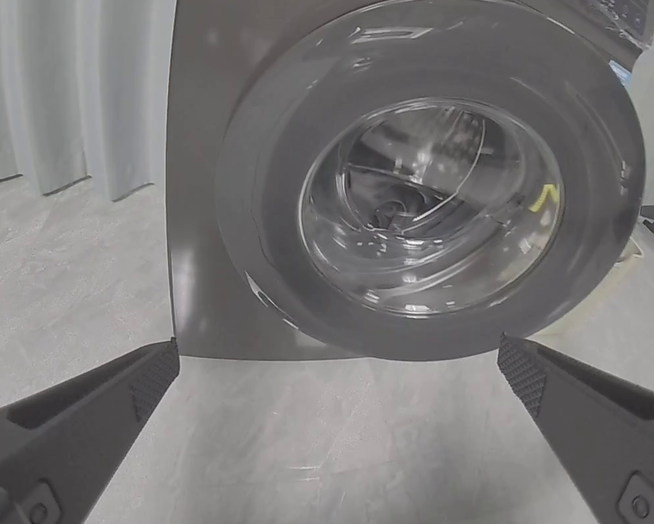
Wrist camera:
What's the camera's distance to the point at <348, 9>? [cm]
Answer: The camera is 24.6 centimeters from the point at <348, 9>.
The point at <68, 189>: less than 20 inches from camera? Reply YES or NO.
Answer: NO
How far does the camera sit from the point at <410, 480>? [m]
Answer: Close to 0.614 meters.
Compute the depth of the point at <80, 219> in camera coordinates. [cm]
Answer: Around 78.3 centimeters.
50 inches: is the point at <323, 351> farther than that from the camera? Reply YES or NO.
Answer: NO
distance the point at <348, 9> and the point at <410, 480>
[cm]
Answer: About 75.0 centimeters.
